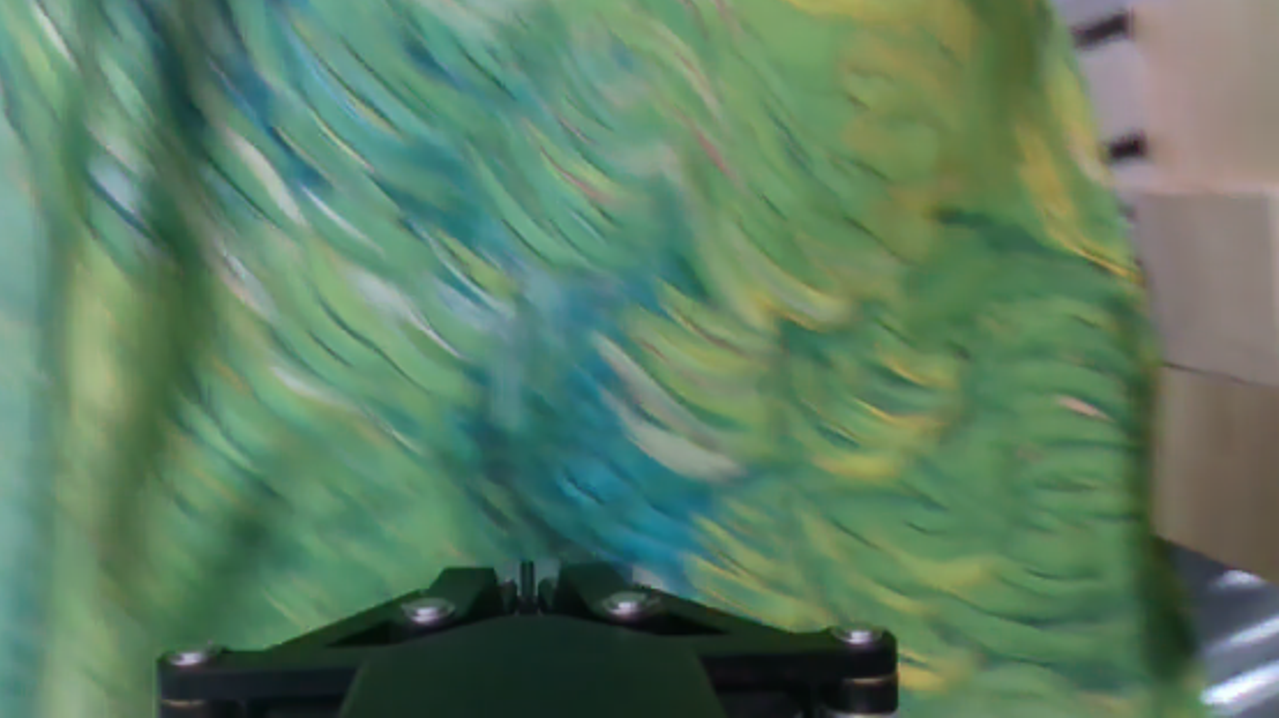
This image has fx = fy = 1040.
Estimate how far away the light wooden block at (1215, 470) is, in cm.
34.1
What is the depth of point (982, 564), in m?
0.349
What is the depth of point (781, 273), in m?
0.328
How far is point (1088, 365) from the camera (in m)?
0.344
